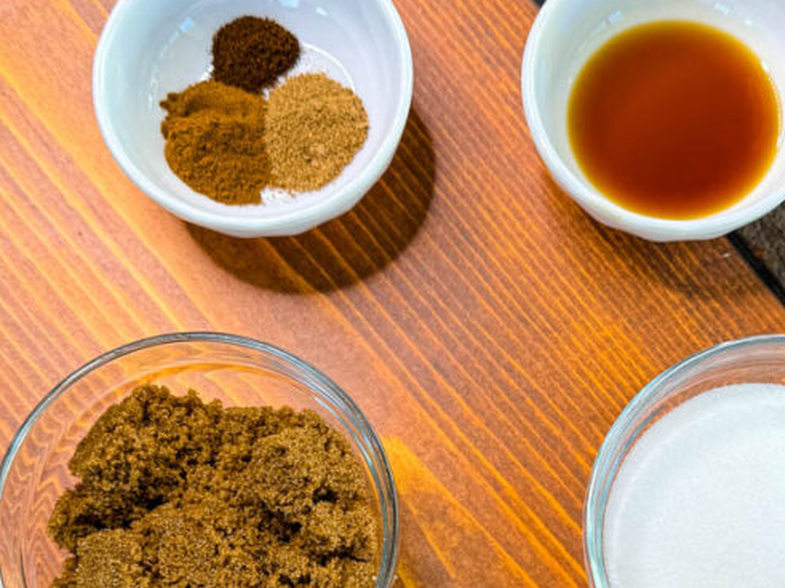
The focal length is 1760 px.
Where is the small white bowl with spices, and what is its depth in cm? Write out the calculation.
Location: (181, 61)
Edge pixels: (96, 67), (410, 77)
Span in pixels = √((410 - 96)² + (77 - 67)²) = 314 px
Real span ≈ 8.2 cm
Distance from the camera = focal length × real span / span in pixels = 1760 × 8.2 / 314 = 46.0 cm
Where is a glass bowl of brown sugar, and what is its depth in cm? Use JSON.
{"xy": [194, 532], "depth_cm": 42.4}
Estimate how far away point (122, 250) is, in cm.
46.2
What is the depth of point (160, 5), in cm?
45.6
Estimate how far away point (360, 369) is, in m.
0.461
